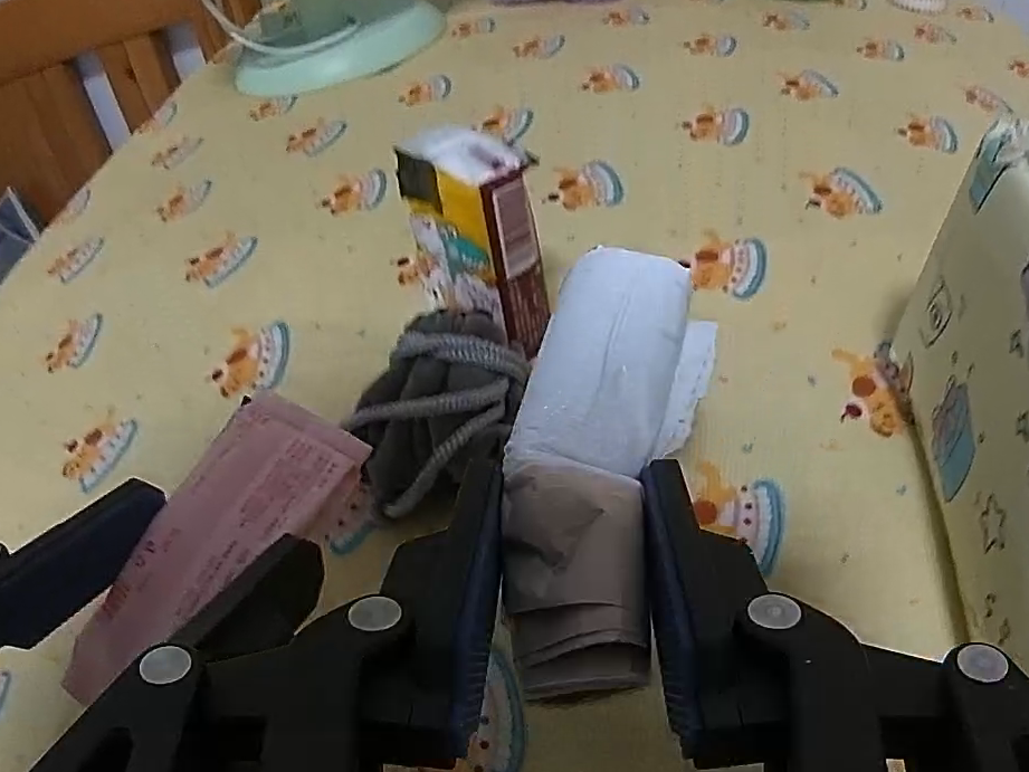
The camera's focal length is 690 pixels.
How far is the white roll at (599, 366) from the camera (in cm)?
13.1
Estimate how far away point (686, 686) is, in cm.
7.2
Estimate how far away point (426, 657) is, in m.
0.073
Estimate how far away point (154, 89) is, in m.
0.677
